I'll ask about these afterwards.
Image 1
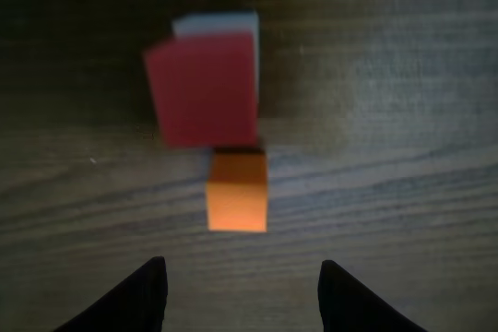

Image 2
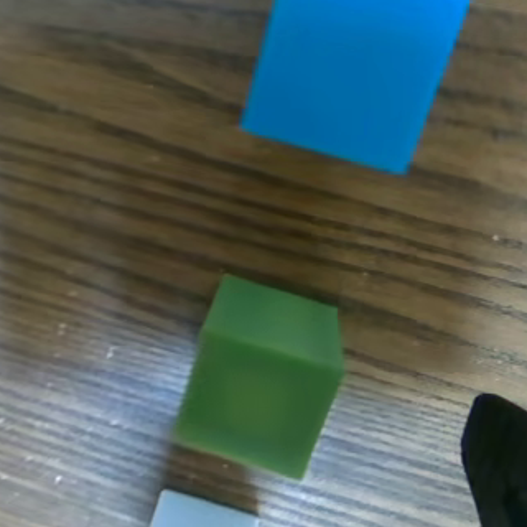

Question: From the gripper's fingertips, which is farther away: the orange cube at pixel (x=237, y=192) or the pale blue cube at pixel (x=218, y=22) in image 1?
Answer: The pale blue cube

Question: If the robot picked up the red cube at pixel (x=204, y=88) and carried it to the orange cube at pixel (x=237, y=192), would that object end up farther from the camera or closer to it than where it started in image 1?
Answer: Farther

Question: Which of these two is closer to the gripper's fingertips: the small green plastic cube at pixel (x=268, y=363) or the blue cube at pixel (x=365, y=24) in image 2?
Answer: The small green plastic cube

